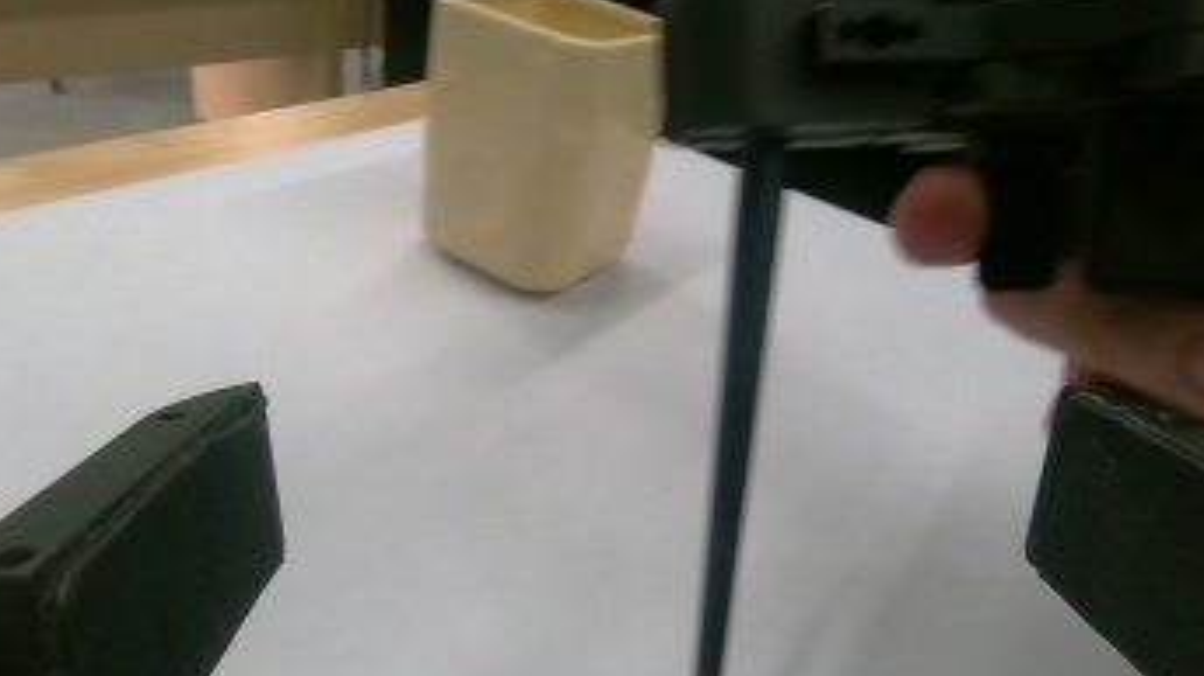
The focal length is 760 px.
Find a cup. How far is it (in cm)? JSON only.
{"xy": [544, 57], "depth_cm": 27.8}
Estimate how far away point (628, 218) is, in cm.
35.6
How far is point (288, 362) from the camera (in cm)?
27.9
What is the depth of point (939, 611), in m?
0.239
